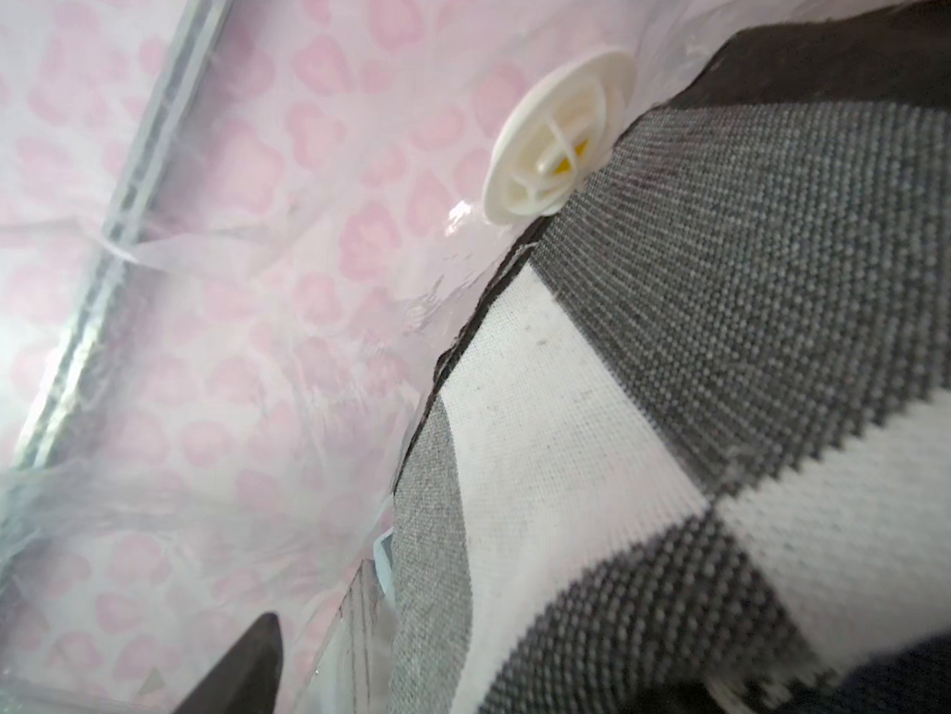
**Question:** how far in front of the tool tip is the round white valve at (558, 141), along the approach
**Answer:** 7 centimetres

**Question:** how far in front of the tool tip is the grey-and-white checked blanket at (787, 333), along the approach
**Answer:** 3 centimetres

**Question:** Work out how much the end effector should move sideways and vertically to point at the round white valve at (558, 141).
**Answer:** 3 centimetres right, 8 centimetres up

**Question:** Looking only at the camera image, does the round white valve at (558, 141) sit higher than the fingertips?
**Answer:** yes

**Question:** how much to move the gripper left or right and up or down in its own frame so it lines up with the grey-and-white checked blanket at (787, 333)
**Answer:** 7 centimetres right, 5 centimetres up

